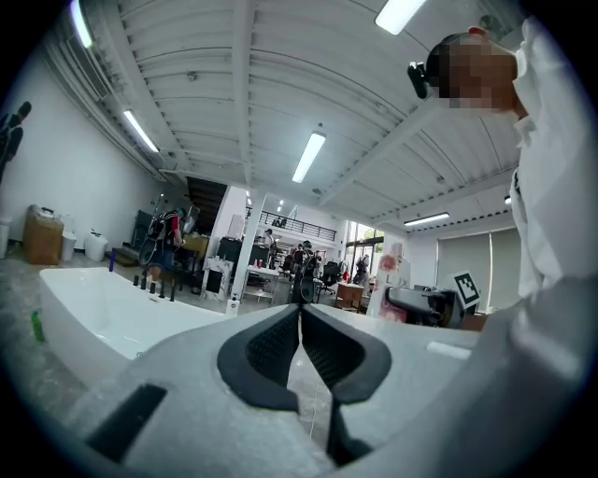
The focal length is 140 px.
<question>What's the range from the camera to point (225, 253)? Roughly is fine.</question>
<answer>331 centimeters</answer>
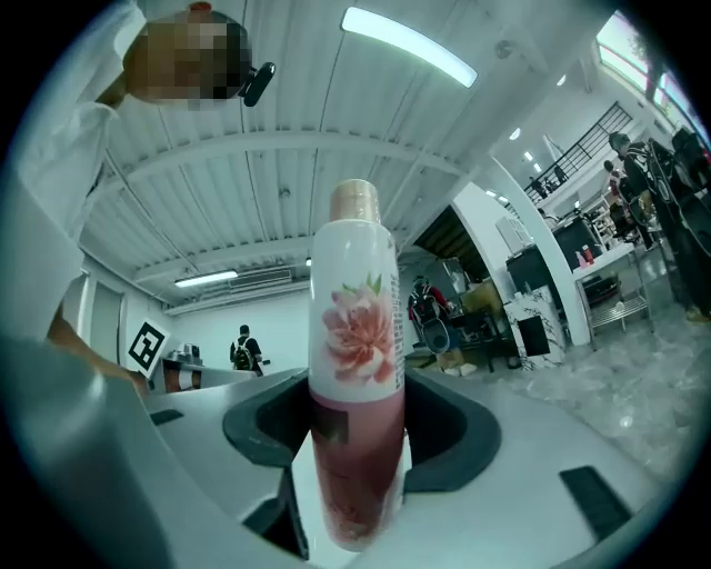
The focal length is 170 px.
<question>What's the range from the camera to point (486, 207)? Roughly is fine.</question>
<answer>303 centimeters</answer>
